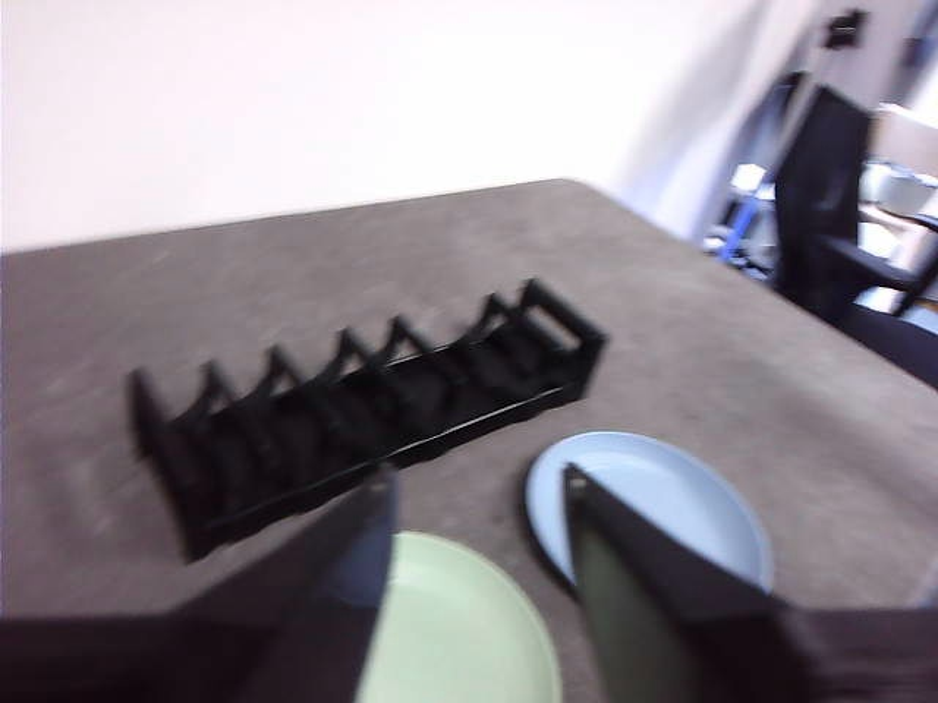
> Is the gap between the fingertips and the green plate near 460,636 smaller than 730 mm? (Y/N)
Y
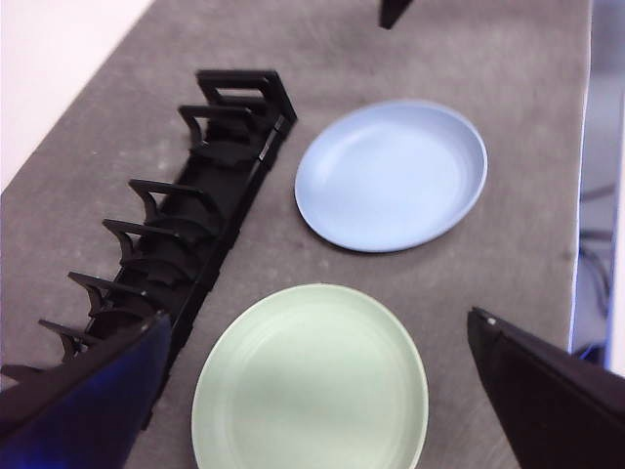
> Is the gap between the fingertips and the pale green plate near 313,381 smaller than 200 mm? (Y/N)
N
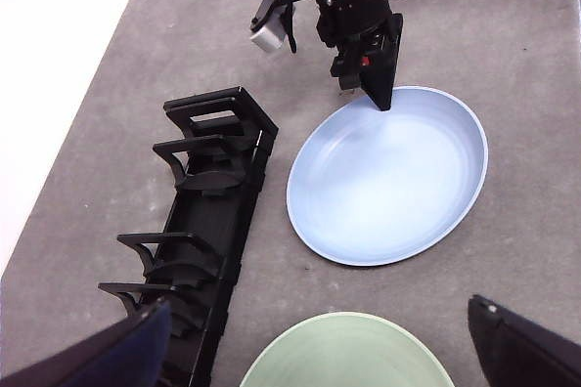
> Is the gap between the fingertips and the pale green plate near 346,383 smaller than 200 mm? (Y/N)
N
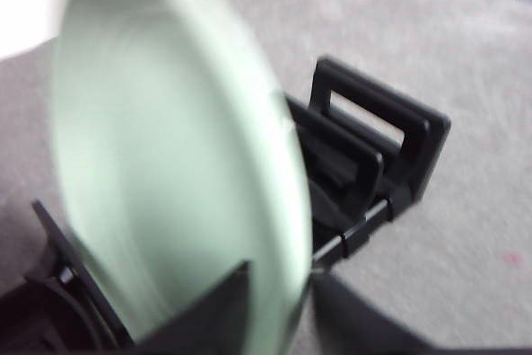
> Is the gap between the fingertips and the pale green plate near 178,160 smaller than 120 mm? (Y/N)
Y
